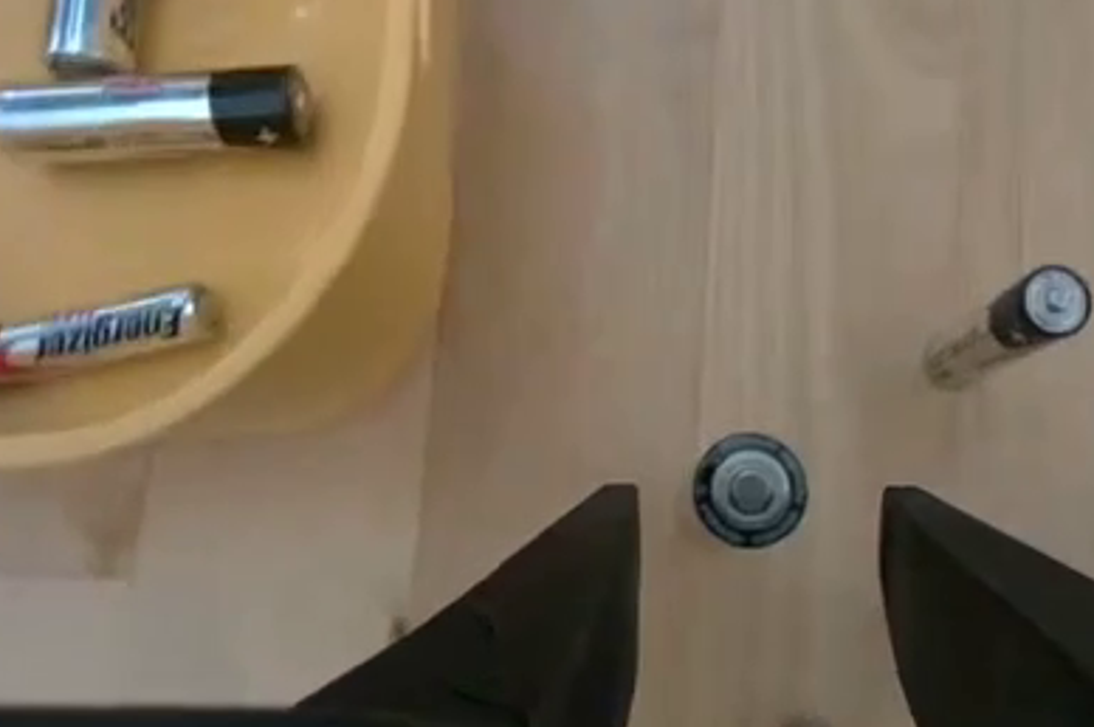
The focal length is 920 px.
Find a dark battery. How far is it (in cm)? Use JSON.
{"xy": [111, 116], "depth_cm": 15.0}
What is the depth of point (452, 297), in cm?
16.1
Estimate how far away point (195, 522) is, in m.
0.151
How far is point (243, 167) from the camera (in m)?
0.158
